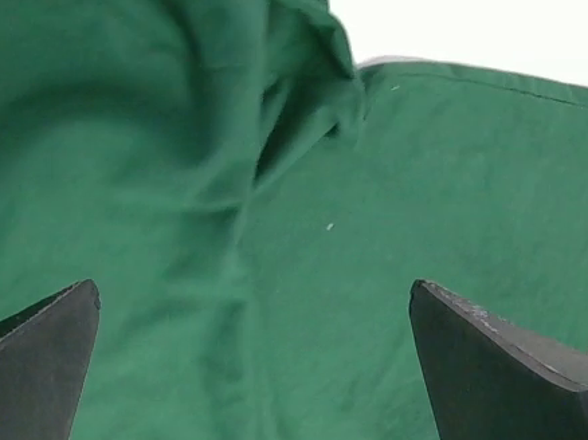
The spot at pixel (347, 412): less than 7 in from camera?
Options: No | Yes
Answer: No
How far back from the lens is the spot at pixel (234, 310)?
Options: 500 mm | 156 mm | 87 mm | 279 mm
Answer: 279 mm
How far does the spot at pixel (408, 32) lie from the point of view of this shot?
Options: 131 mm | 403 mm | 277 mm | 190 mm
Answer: 277 mm
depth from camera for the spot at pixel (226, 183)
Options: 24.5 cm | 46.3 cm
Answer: 24.5 cm
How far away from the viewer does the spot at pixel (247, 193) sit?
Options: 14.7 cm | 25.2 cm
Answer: 25.2 cm
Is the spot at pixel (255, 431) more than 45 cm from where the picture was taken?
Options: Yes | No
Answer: No
